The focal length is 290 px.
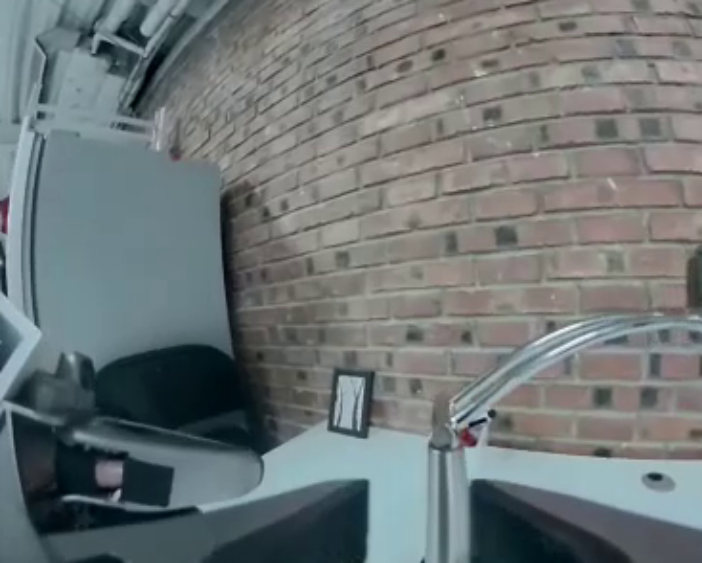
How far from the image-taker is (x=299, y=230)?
76.1 cm

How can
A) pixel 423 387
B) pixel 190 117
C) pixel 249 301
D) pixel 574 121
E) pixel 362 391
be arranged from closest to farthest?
pixel 574 121, pixel 423 387, pixel 362 391, pixel 249 301, pixel 190 117

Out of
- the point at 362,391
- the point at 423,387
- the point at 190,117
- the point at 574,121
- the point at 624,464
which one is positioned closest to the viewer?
the point at 624,464

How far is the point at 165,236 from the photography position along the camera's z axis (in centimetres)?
72.3

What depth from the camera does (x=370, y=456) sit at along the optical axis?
0.50 m

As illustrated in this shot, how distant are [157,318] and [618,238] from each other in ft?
3.19

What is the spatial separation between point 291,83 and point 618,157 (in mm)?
830

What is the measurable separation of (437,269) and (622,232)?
334 mm

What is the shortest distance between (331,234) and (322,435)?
47.1cm

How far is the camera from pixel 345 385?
647mm

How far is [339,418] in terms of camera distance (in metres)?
0.62

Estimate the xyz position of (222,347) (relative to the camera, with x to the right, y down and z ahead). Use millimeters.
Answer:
(-374, 178, 810)

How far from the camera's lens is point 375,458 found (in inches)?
19.22

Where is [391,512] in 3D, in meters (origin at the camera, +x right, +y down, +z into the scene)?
(0.046, 0.331, 0.333)

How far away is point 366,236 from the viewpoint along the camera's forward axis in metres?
0.64

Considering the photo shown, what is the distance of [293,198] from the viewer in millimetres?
775

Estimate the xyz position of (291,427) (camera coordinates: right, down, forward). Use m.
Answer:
(-0.192, 0.431, 0.805)

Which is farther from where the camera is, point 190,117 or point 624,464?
point 190,117

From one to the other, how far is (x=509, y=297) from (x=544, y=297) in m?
0.06

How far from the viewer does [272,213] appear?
2.713 ft

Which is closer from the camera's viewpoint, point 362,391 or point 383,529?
point 383,529

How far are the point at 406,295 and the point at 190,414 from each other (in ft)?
1.95

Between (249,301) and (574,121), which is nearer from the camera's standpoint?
(574,121)
